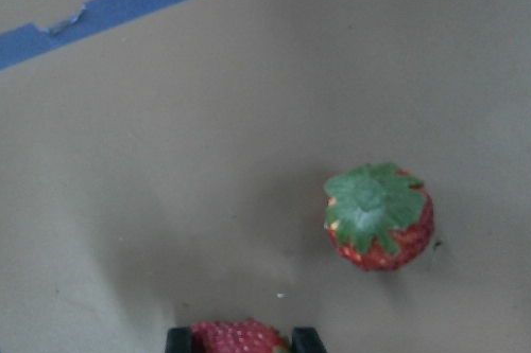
The real-world width of the strawberry at pixel (x=380, y=207) is close to 0.03 metres.
As far as I can tell, the strawberry at pixel (x=380, y=207) is 0.14 metres from the camera.
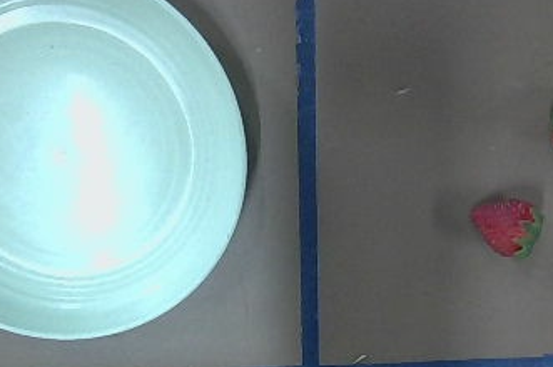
As far as I can tell, the strawberry at pixel (x=510, y=222) is 0.41 metres from the camera.
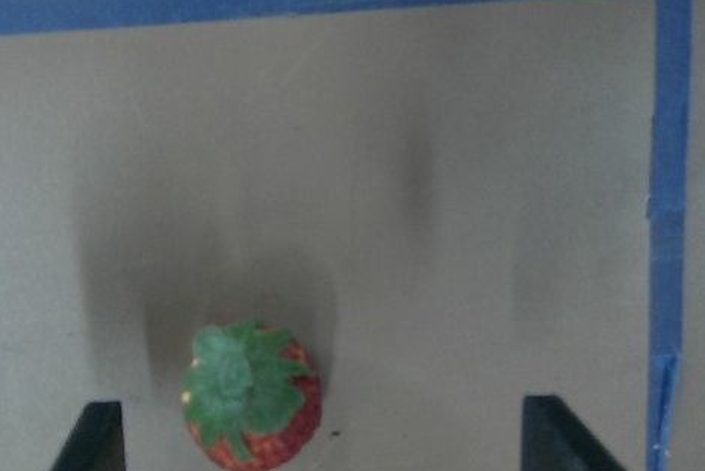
As far as I can tell, the strawberry is 0.14 metres from the camera.
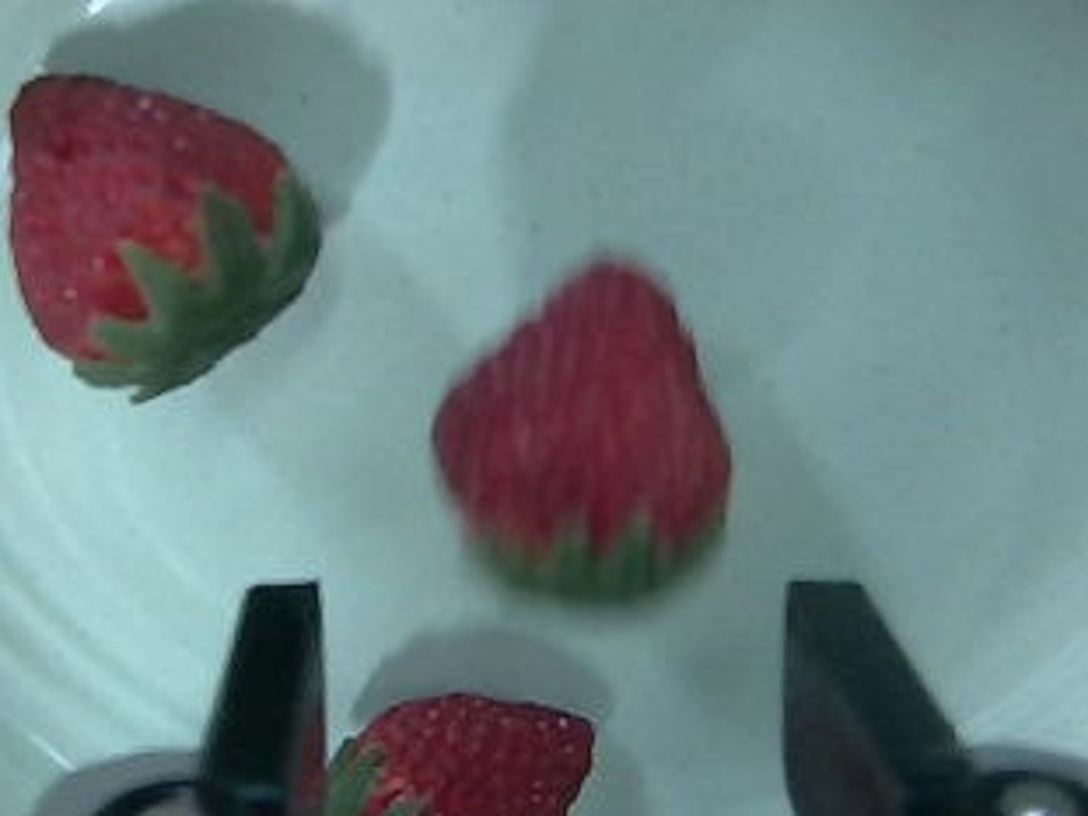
As far as I can tell, the strawberry at pixel (x=159, y=222) is 0.16 metres from the camera.
